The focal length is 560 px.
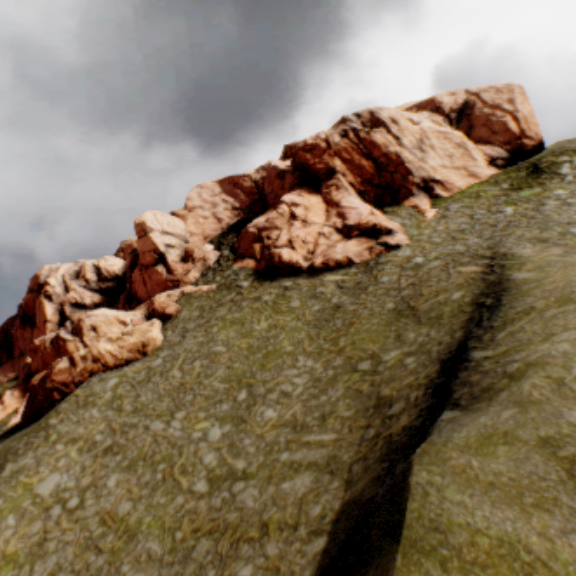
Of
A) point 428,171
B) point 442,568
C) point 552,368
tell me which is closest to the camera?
point 442,568

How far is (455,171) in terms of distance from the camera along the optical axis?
5438 centimetres

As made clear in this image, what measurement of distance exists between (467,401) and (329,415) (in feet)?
32.4

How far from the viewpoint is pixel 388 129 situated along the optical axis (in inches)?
2120

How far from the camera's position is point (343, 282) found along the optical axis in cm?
4293

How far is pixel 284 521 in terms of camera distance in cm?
2180

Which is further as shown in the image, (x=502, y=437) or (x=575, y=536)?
(x=502, y=437)

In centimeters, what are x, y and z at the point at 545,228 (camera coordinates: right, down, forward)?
(1709, -426, 3962)

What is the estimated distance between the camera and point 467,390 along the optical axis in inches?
774

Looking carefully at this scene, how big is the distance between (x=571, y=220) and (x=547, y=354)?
1007 inches

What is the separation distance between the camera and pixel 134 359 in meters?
40.1

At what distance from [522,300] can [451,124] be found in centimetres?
3801

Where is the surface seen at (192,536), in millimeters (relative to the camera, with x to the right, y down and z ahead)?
(-3987, 9818, 23301)

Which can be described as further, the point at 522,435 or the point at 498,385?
the point at 498,385

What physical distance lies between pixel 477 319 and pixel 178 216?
1567 inches

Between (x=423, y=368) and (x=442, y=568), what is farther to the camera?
(x=423, y=368)

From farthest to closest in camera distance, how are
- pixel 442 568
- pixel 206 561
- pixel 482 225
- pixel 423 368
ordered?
pixel 482 225 > pixel 423 368 > pixel 206 561 > pixel 442 568

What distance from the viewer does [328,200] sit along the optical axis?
51751 mm

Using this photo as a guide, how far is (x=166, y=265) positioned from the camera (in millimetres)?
54341

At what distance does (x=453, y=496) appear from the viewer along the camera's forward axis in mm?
13800

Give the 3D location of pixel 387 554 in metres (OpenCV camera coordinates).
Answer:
(2.03, 5.64, 13.11)

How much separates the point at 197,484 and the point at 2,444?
17743mm

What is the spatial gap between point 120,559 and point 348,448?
1033 centimetres
